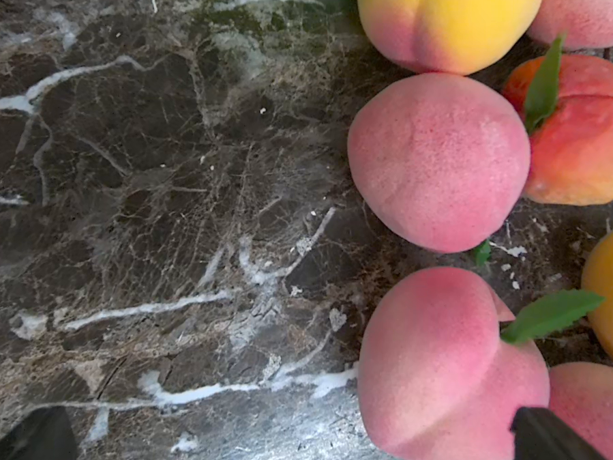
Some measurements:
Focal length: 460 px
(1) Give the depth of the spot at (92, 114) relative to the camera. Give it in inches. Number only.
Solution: 8.9
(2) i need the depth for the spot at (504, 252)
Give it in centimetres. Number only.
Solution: 26.3
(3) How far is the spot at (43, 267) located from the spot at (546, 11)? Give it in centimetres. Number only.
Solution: 27.2
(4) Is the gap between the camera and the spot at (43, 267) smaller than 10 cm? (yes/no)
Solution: No
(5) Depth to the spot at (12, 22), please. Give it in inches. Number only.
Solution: 8.6
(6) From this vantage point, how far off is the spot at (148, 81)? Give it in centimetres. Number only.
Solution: 23.0
